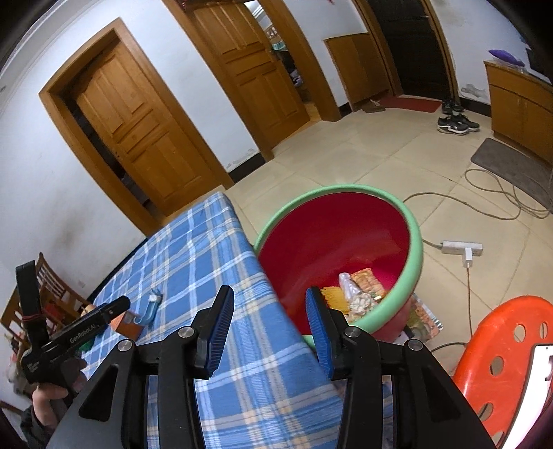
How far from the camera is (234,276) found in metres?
0.28

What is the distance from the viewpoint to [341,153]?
1.45 meters

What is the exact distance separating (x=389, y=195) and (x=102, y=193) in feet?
6.70

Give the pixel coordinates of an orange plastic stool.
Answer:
(501, 359)

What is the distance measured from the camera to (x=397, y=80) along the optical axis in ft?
5.72

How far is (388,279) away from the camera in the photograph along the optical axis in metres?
0.39

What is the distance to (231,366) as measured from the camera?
185mm

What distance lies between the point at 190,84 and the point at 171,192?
1.13 meters

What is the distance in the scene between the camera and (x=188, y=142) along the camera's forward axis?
1.73m

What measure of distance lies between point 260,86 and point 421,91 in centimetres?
187.1

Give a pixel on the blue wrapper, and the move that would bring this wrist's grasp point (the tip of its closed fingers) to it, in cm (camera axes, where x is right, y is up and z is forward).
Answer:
(152,304), offset (-20.1, -7.8, 17.7)

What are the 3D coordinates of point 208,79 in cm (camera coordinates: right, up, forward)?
(-51.1, 126.7, 133.3)

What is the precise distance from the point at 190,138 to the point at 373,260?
1805 millimetres

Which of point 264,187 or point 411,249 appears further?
point 264,187

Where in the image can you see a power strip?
(461,247)

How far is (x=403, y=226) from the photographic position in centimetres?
22.2

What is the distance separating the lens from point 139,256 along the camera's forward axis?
18.65 inches

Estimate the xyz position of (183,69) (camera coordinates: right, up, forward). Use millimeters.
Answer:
(-701, 1326, 1200)

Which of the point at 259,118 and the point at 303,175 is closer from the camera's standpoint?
the point at 303,175

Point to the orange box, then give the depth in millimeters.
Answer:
[126, 323], 261 millimeters
